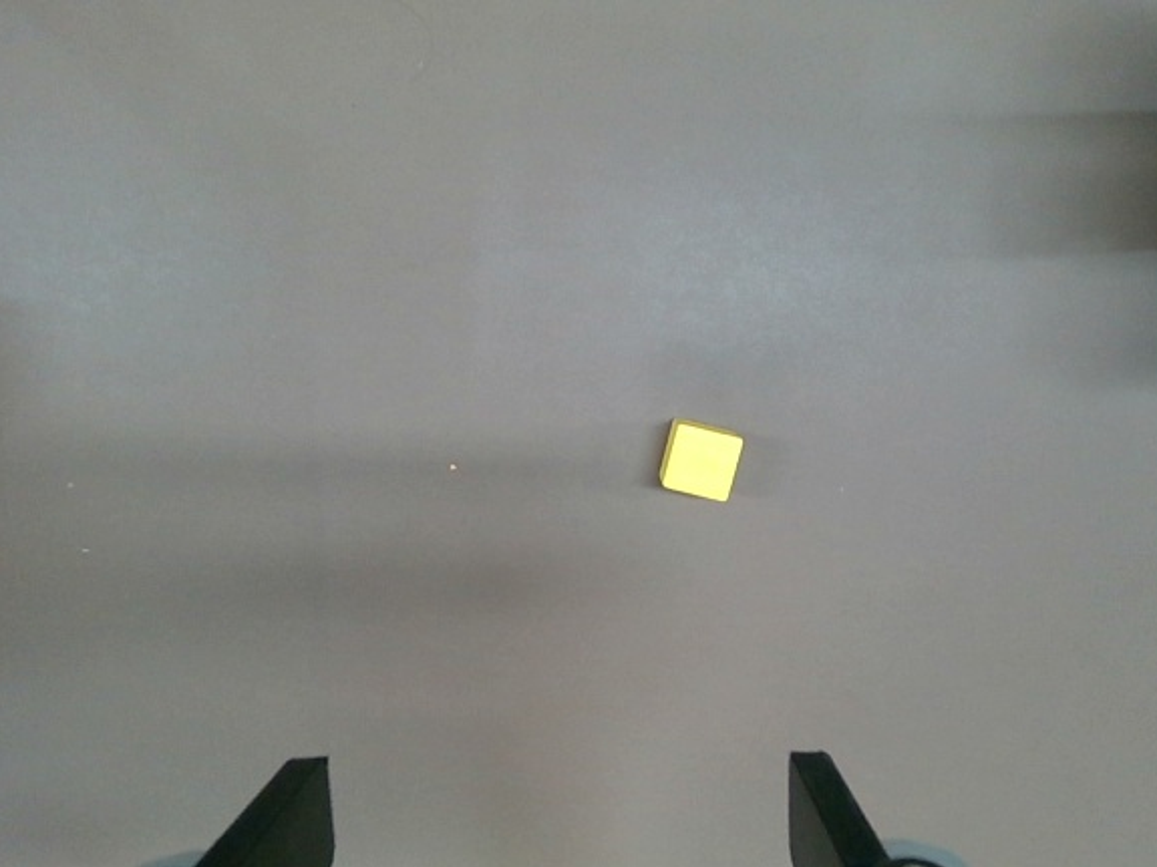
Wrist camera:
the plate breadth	not in frame
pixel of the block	(701, 463)
